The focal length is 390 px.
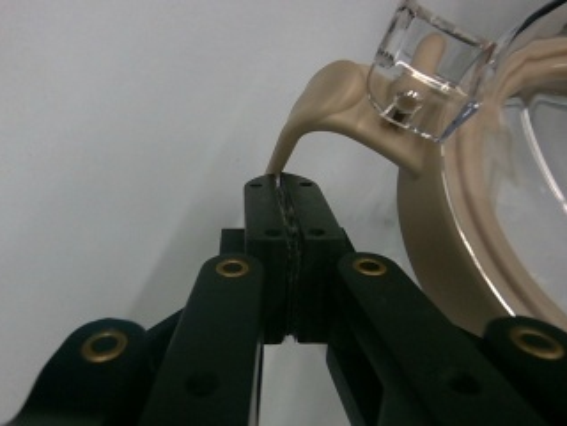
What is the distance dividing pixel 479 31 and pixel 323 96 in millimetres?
187

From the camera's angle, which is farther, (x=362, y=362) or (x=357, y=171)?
(x=357, y=171)

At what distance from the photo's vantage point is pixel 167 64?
18.7 cm

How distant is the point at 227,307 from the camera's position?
0.216ft

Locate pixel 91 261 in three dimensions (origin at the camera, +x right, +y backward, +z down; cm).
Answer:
(-7.4, -14.1, 1.9)

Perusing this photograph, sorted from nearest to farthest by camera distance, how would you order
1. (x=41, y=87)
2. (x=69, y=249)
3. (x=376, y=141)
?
(x=376, y=141), (x=69, y=249), (x=41, y=87)

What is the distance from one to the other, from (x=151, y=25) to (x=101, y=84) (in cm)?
4.6

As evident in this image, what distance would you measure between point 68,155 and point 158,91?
0.052 meters

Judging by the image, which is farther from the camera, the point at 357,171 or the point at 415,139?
the point at 357,171

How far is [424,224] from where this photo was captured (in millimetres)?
118

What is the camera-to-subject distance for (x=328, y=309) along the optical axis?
8.7cm

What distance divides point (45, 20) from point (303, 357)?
0.671ft

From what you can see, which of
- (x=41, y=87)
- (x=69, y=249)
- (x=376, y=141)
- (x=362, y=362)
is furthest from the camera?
(x=41, y=87)

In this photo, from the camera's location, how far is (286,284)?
87 millimetres

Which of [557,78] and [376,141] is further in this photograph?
[557,78]

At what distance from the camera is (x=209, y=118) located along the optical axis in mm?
178

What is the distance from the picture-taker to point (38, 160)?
15.4cm

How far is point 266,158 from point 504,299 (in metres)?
0.106

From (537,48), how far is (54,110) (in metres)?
0.210

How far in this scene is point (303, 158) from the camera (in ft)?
0.585

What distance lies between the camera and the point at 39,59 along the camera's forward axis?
175 millimetres

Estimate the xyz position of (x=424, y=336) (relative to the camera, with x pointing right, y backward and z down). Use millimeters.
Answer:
(21, -61, 19)

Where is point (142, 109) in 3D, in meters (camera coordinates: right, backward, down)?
(-0.066, -0.174, -0.048)
